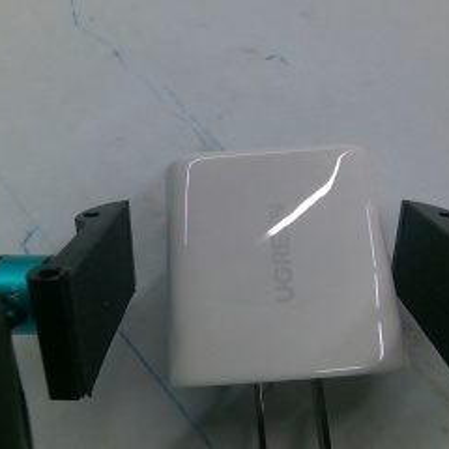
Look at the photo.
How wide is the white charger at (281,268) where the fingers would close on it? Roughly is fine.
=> Somewhere near 4 centimeters.
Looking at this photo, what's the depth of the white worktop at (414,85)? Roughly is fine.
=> Somewhere near 13 centimeters.
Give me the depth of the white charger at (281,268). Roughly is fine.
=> Its depth is about 8 centimeters.
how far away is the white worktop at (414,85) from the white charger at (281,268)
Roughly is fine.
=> About 9 centimeters apart.
